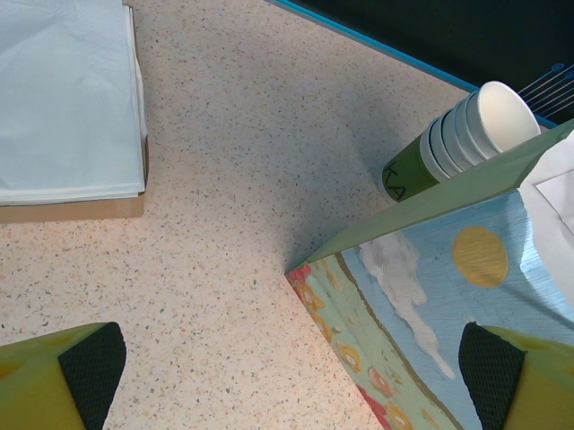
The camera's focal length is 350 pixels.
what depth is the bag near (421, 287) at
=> 0.210 meters.
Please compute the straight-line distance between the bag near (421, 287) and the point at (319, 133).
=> 0.300 meters.
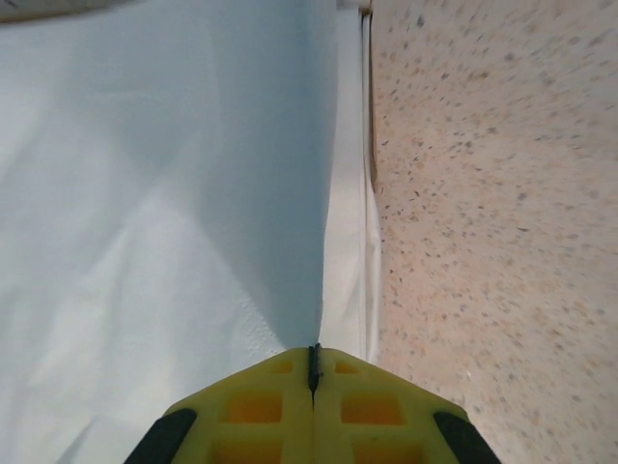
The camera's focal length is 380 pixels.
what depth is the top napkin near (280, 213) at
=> 0.175 meters.
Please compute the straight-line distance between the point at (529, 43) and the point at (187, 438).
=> 0.204 meters.
